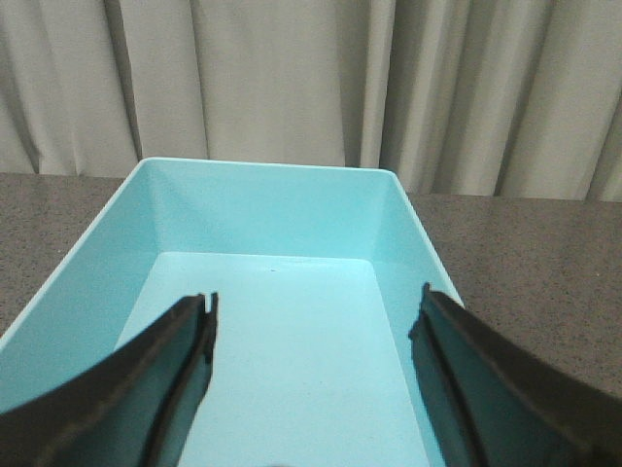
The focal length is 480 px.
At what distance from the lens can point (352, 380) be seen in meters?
0.35

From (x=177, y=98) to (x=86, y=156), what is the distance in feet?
0.49

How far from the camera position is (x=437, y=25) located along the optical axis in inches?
23.22

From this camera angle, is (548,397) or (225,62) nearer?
(548,397)

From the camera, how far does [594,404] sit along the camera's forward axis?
6.8 cm

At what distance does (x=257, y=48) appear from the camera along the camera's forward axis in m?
0.59

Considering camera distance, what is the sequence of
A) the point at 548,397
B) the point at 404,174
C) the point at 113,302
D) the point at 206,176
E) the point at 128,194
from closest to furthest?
the point at 548,397
the point at 113,302
the point at 128,194
the point at 206,176
the point at 404,174

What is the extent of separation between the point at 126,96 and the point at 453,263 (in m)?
0.44

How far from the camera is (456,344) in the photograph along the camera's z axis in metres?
0.09

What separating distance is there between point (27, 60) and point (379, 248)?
1.556ft

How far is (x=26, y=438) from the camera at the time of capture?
2.39 inches

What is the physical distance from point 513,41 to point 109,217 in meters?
0.52

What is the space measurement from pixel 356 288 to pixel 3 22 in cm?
50.7

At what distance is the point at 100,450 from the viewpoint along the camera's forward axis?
0.219ft

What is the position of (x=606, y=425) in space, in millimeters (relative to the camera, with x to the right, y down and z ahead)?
(39, 28, 63)

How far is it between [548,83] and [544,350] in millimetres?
389

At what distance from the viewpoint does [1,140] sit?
2.014 ft

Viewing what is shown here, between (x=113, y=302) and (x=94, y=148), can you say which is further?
(x=94, y=148)

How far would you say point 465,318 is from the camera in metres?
0.10

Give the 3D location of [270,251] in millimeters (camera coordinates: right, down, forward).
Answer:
(-42, 41, 490)

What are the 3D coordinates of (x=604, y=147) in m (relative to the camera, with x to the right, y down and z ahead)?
(0.405, -0.089, 0.666)

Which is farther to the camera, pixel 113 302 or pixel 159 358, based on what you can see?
pixel 113 302

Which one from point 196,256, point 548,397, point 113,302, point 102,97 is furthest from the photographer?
point 102,97
